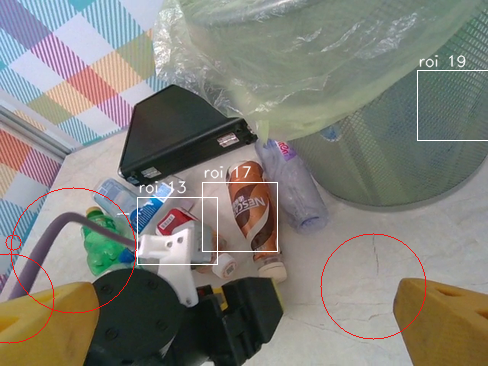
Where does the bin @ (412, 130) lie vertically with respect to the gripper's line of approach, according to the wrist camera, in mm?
up: 11 mm

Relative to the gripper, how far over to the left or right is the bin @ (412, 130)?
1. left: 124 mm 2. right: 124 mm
2

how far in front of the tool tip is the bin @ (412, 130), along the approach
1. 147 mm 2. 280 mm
1

